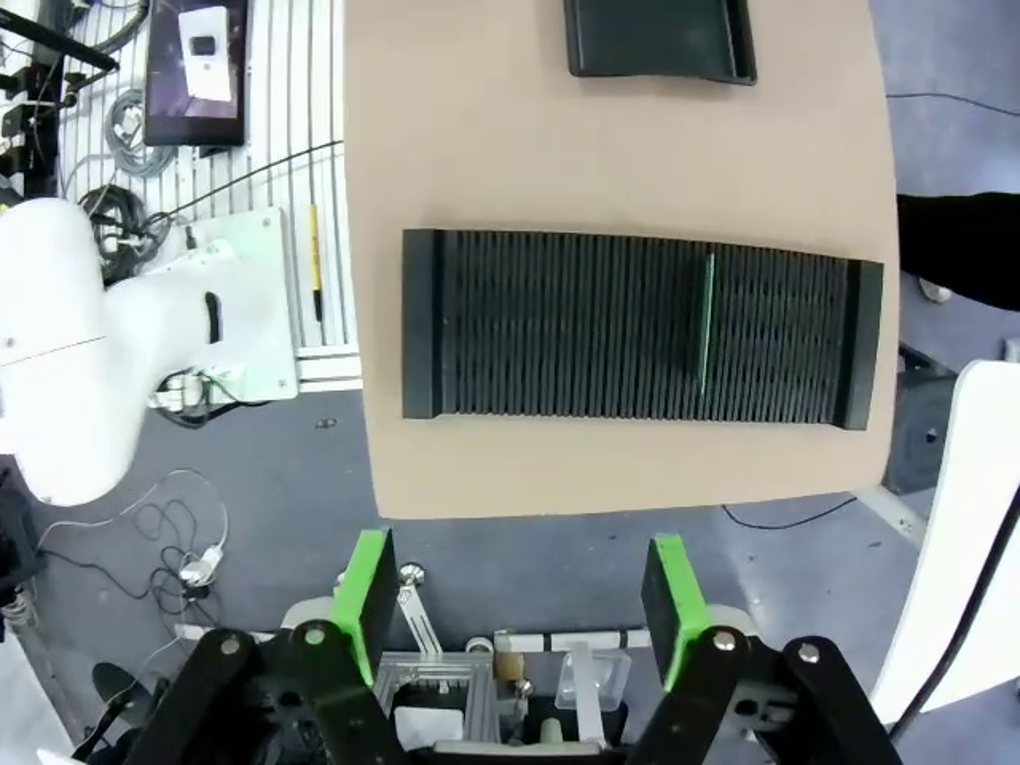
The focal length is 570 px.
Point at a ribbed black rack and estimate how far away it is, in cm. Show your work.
Position in the image: (553, 325)
Edges: (639, 418), (643, 238)
Apparent span = √((643 − 639)² + (418 − 238)²) = 180 px
Physical span ≈ 17.6 cm
Distance = focal length × physical span / apparent span = 570 × 17.6 / 180 = 55.7 cm
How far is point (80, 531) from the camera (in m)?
1.65
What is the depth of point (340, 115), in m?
0.64
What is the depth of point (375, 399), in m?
0.58
